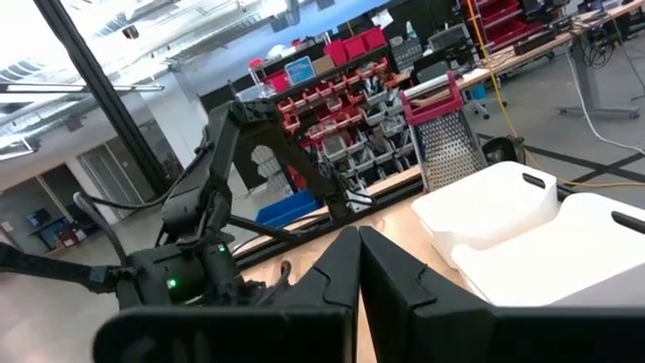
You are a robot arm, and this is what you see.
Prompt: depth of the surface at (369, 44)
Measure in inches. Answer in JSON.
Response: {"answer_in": 88.8}

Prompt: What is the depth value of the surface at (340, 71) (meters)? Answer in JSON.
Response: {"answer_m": 2.272}

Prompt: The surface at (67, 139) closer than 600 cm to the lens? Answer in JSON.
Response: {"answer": true}

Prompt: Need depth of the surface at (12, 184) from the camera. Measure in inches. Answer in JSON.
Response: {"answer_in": 174.7}

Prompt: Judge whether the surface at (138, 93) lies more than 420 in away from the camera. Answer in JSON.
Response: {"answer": false}

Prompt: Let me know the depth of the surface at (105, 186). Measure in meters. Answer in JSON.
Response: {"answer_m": 4.743}

